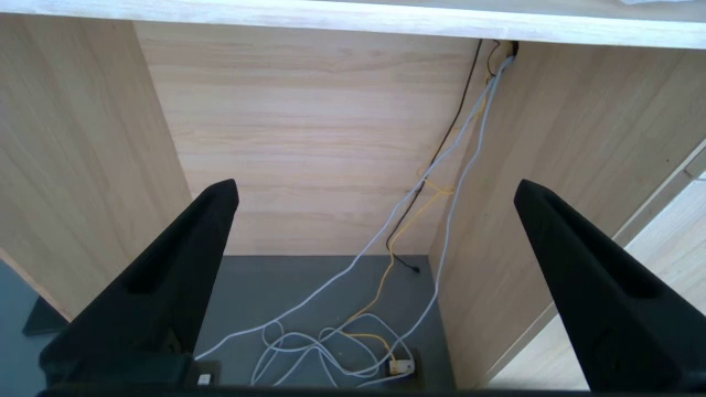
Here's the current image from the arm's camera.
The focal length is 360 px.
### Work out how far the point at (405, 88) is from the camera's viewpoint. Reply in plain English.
The point at (405, 88) is at a depth of 0.821 m.

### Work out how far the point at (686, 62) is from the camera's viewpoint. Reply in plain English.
The point at (686, 62) is at a depth of 0.406 m.

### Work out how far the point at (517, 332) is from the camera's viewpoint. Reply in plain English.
The point at (517, 332) is at a depth of 0.716 m.

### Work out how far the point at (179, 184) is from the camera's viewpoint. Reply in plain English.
The point at (179, 184) is at a depth of 0.930 m.

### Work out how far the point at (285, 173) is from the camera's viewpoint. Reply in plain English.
The point at (285, 173) is at a depth of 0.976 m.

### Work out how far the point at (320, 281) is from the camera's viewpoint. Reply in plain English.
The point at (320, 281) is at a depth of 1.160 m.

